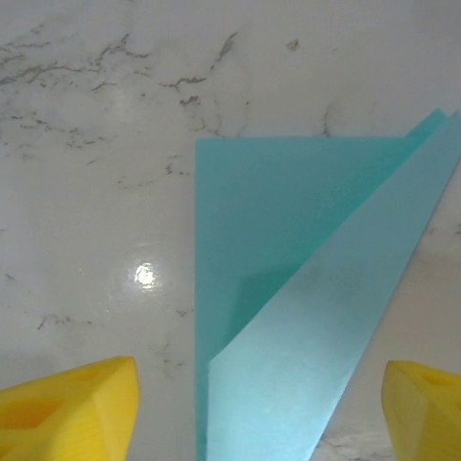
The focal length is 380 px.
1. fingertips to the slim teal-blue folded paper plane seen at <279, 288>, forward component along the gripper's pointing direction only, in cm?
3.8
